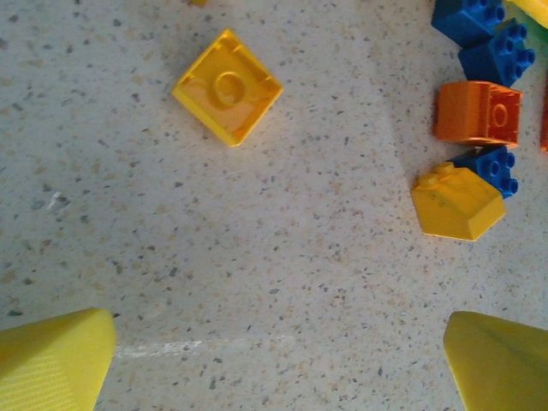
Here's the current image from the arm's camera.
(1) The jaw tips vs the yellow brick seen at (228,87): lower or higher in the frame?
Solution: lower
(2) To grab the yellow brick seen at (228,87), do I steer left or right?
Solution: left
